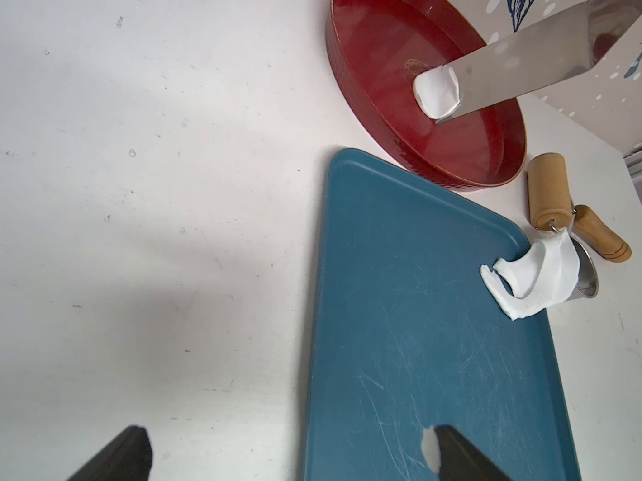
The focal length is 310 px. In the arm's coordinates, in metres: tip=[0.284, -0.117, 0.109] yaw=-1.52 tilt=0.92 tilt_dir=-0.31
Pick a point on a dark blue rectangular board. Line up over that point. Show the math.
Dark blue rectangular board: pixel (420, 356)
Going straight down, the gripper lands at: (222, 417)
Offset right in the image ≈ 0.152 m
Offset up in the image ≈ 0.037 m
Image right, in the arm's axes = (cos(yaw), sin(yaw)) = (cos(-1.52), sin(-1.52)) = (0.051, -0.999)
Image up, in the arm's axes = (-sin(yaw), cos(yaw)) = (0.999, 0.051)
Move = offset right × image right + offset up × image up = 0.152 × (0.051, -0.999) + 0.037 × (0.999, 0.051) = (0.045, -0.150) m
Goal = tip + move = (0.284, -0.117) + (0.045, -0.150) = (0.329, -0.267) m
Distance to move = √(0.045² + (-0.150)²) = 0.157 m
Lined up to begin with (within 0.02 m)? 0.157 ≥ 0.02, so no
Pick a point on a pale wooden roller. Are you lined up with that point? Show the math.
Pale wooden roller: pixel (550, 208)
Going straight down, the gripper lands at: (222, 417)
Offset right in the image ≈ 0.370 m
Offset up in the image ≈ 0.204 m
Image right, in the arm's axes = (cos(yaw), sin(yaw)) = (cos(-1.52), sin(-1.52)) = (0.051, -0.999)
Image up, in the arm's axes = (-sin(yaw), cos(yaw)) = (0.999, 0.051)
Move = offset right × image right + offset up × image up = 0.370 × (0.051, -0.999) + 0.204 × (0.999, 0.051) = (0.223, -0.359) m
Goal = tip + move = (0.284, -0.117) + (0.223, -0.359) = (0.507, -0.476) m
Distance to move = √(0.223² + (-0.359)²) = 0.423 m
Lined up (within 0.02 m)? 0.423 ≥ 0.02, so no
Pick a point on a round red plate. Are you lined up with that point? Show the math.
Round red plate: pixel (387, 38)
Going straight down, the gripper lands at: (222, 417)
Offset right in the image ≈ 0.171 m
Offset up in the image ≈ 0.399 m
Image right, in the arm's axes = (cos(yaw), sin(yaw)) = (cos(-1.52), sin(-1.52)) = (0.051, -0.999)
Image up, in the arm's axes = (-sin(yaw), cos(yaw)) = (0.999, 0.051)
Move = offset right × image right + offset up × image up = 0.171 × (0.051, -0.999) + 0.399 × (0.999, 0.051) = (0.407, -0.150) m
Goal = tip + move = (0.284, -0.117) + (0.407, -0.150) = (0.691, -0.267) m
Distance to move = √(0.407² + (-0.150)²) = 0.434 m
Lined up (within 0.02 m)? 0.434 ≥ 0.02, so no
